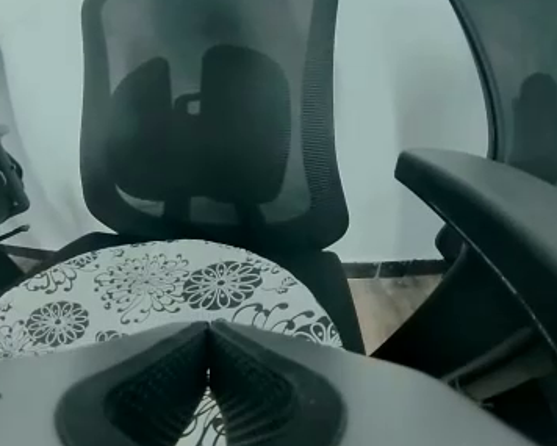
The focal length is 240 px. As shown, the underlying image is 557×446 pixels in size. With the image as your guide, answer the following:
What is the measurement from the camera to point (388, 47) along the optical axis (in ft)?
1.654

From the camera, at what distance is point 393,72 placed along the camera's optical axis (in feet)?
1.763

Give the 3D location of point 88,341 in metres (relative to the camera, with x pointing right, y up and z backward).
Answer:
(-0.182, -0.126, -0.174)

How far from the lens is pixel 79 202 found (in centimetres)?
66.9

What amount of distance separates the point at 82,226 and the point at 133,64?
2.441 feet

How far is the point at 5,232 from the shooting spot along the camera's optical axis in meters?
0.525

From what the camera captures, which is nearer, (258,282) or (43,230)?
(258,282)

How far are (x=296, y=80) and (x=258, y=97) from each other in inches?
2.17

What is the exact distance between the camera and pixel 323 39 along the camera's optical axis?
27.9cm

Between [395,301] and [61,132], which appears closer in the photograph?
[61,132]

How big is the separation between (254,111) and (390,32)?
47.8 cm

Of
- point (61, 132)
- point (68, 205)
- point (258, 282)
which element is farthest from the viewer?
point (68, 205)

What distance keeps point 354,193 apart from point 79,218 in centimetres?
99.2

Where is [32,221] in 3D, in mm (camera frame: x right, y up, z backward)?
(-1090, -7, -699)

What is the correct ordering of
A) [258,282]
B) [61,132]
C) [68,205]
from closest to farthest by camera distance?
[258,282] < [61,132] < [68,205]

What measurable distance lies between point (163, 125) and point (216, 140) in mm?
92

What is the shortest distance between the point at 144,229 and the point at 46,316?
0.242m

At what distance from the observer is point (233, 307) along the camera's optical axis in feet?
0.730

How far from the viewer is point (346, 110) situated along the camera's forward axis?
1.924ft

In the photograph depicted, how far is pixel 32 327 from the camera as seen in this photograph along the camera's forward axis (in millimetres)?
158

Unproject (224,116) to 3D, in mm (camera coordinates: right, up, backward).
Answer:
(-72, 152, -311)

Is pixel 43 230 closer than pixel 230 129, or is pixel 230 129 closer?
pixel 230 129

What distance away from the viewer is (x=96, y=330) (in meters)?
0.188
